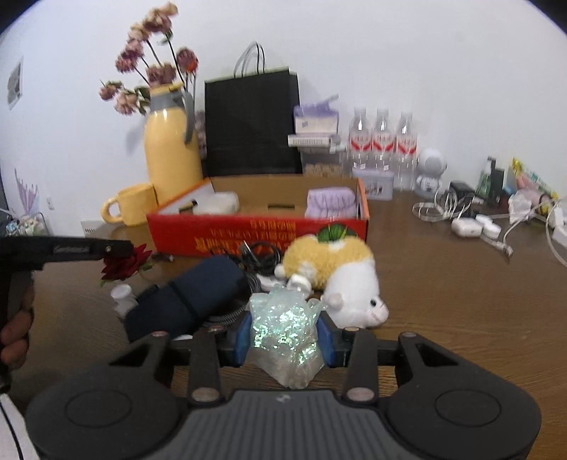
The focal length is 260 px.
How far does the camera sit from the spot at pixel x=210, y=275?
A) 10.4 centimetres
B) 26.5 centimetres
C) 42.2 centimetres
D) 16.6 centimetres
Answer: B) 26.5 centimetres
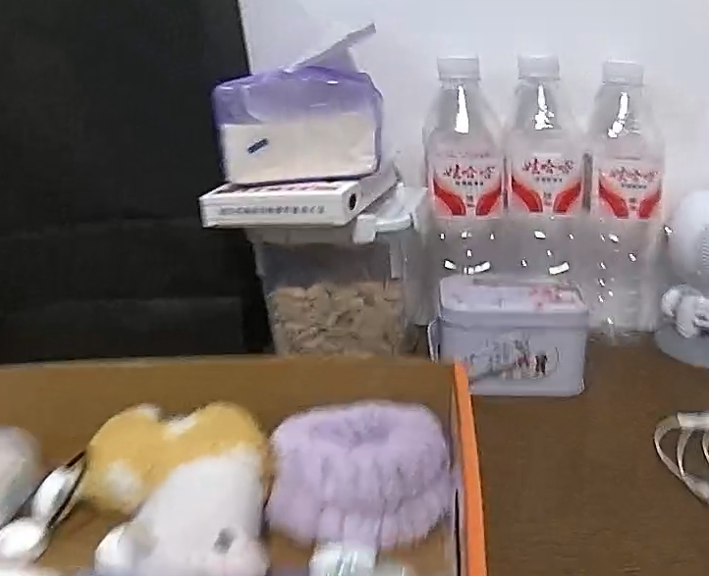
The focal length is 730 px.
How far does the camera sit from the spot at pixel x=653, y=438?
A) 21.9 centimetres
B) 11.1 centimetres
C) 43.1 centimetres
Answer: C) 43.1 centimetres
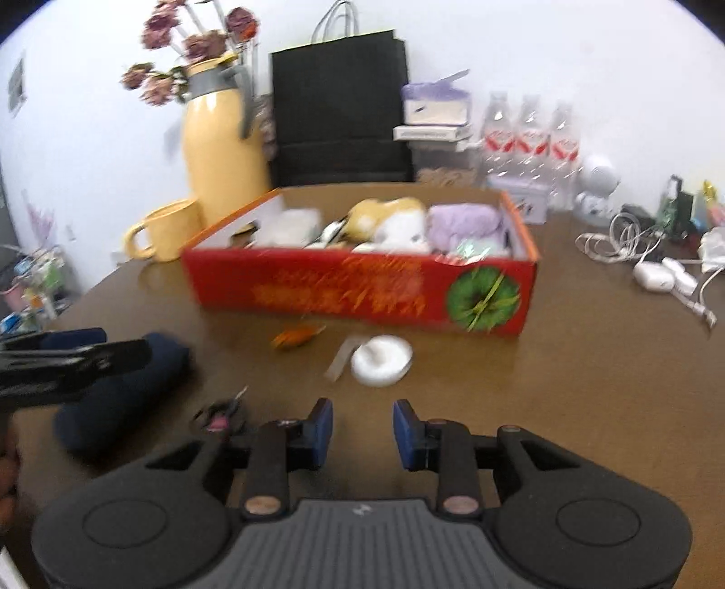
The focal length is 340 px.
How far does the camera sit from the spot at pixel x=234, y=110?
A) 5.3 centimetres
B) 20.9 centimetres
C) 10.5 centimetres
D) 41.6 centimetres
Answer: D) 41.6 centimetres
